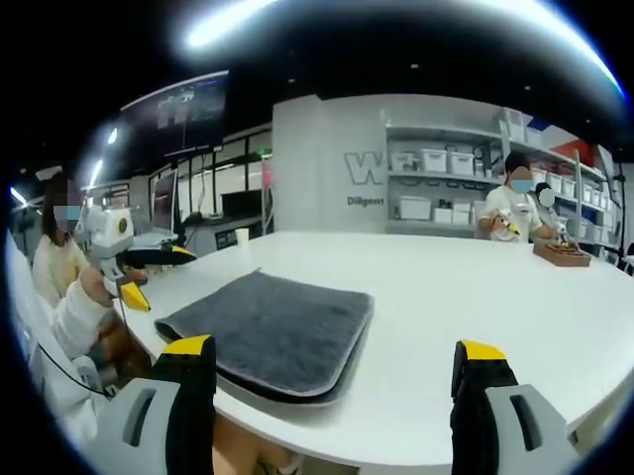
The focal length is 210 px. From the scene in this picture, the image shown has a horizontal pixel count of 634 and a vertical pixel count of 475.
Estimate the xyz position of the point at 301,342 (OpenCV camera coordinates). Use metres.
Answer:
(-0.039, 0.154, 0.303)

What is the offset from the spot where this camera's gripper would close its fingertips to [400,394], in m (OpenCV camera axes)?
(0.080, 0.128, 0.070)

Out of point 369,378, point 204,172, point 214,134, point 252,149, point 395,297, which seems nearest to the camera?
point 369,378

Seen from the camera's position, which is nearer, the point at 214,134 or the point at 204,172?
the point at 214,134

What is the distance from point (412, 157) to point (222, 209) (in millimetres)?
3682

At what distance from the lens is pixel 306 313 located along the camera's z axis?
0.395 meters

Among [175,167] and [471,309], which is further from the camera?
[175,167]

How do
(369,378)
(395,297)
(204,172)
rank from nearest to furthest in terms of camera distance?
(369,378), (395,297), (204,172)

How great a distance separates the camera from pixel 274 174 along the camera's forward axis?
333.5 cm

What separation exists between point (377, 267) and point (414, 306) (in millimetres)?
261

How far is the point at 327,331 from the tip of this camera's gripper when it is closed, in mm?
226

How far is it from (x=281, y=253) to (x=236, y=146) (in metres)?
4.152

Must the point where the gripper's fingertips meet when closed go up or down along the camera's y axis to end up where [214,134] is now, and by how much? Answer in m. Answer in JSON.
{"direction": "up", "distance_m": 0.478}

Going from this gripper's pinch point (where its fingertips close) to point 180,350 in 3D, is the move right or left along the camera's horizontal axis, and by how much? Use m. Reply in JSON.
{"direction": "left", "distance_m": 0.086}

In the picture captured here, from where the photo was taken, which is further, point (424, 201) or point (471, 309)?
point (424, 201)

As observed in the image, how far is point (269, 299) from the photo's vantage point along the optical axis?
0.454m

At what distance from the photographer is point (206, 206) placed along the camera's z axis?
176.31 inches

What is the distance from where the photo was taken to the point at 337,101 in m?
2.739

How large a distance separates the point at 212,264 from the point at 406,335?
716 millimetres

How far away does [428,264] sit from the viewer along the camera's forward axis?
662 millimetres

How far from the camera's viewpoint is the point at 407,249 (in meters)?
0.859

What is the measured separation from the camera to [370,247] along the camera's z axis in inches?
36.28

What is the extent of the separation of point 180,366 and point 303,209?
329.0 cm

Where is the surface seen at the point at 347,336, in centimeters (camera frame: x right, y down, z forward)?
(3.4, 14.9, 31.7)

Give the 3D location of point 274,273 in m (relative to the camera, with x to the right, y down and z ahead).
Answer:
(-0.160, 0.088, 0.634)

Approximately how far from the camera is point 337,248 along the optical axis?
2.978 ft

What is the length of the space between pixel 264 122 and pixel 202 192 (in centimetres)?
241.2
